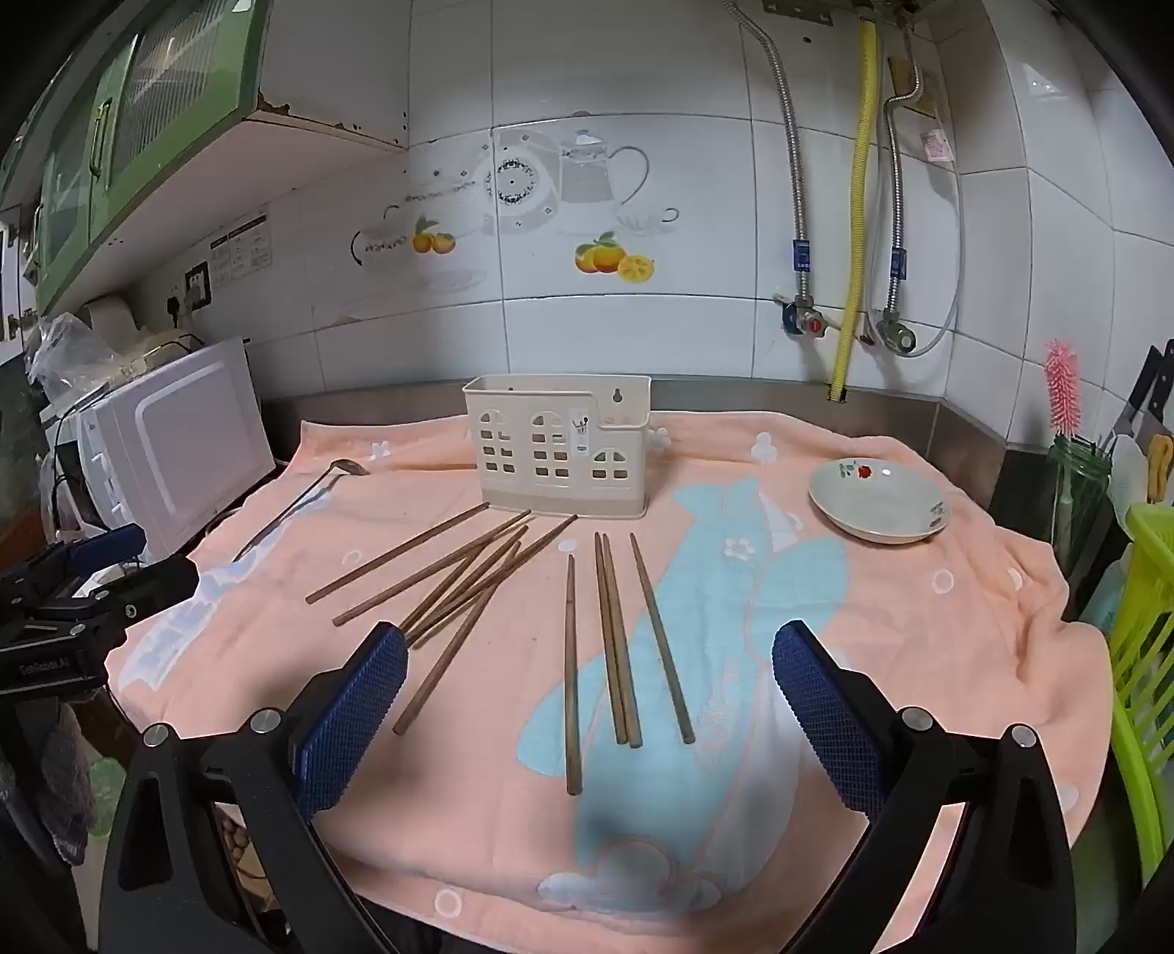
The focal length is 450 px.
**Question:** I need the width of the cream plastic utensil holder.
Options: 19 centimeters | 11 centimeters
**Answer:** 19 centimeters

**Question:** How far into the scene is the cream plastic utensil holder, counting from the camera?
Options: 76 centimeters | 46 centimeters
**Answer:** 46 centimeters

**Question:** Tell me the distance from the viewpoint to the metal spoon.
Options: 179 centimeters | 84 centimeters | 58 centimeters | 122 centimeters
**Answer:** 58 centimeters

**Question:** Depth estimate for the small white dish, please.
Options: 77 centimeters | 47 centimeters
**Answer:** 47 centimeters

